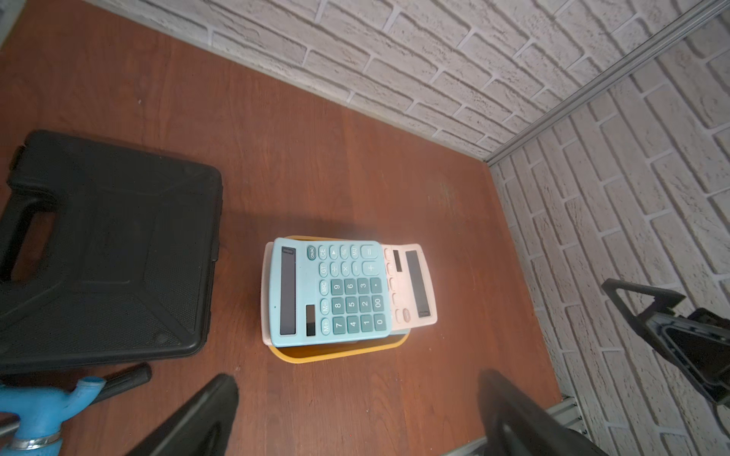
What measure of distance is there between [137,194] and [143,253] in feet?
0.224

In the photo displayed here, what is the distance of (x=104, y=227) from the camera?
0.271 metres

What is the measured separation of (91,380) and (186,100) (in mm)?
395

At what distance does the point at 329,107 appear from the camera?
0.607 m

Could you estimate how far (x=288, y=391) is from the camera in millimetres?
363

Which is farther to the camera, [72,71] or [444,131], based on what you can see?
[444,131]

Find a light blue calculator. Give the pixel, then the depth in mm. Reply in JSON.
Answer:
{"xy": [327, 291], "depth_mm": 324}

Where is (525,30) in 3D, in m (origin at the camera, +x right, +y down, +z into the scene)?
(0.367, -0.424, 0.565)

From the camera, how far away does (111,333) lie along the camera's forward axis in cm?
24.9

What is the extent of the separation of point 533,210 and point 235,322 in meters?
0.888

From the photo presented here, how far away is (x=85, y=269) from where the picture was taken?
9.98 inches

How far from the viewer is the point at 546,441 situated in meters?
0.062

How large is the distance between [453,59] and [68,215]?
28.72 inches

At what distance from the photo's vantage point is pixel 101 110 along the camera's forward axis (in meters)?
0.364

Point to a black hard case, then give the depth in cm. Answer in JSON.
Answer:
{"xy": [111, 257], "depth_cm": 26.6}

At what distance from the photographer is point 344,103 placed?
654mm

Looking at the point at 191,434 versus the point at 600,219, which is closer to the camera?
the point at 191,434

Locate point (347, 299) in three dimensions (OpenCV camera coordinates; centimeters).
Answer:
(-1.5, 7.7, 32.8)

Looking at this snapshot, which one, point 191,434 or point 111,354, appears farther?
point 111,354
